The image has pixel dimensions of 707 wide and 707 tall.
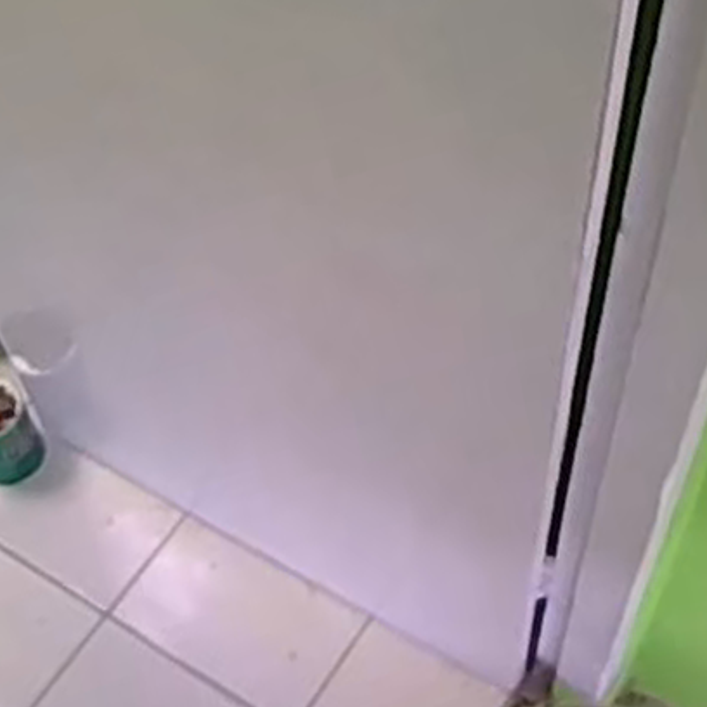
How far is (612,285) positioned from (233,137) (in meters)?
0.425

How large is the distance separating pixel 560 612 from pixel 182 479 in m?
0.625

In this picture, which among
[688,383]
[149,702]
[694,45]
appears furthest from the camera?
[149,702]

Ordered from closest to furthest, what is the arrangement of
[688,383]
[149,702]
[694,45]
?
[694,45] → [688,383] → [149,702]

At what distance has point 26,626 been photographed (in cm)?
194.5

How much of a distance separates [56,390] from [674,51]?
1.314 meters

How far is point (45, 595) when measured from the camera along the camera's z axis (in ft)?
6.397

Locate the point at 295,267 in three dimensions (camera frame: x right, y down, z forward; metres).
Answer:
(-0.062, -0.092, 1.460)

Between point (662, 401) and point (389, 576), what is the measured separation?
799 millimetres

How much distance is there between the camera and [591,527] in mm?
1323

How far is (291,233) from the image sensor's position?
4.614 ft

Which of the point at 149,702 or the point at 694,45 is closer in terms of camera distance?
the point at 694,45

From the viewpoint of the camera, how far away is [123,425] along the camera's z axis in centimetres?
193.0

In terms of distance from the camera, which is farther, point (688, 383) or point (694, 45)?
point (688, 383)

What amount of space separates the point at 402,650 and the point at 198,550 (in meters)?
0.332

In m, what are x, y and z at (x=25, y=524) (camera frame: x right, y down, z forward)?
(-0.484, 0.253, 2.012)

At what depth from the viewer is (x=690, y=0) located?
767 millimetres

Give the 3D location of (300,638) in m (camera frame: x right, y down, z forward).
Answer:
(-0.072, 0.393, 1.847)

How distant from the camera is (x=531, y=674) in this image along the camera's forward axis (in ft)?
5.694

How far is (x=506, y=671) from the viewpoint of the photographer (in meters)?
1.736

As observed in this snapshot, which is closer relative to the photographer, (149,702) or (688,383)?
(688,383)

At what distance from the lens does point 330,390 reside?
65.02 inches

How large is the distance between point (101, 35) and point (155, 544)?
973 mm
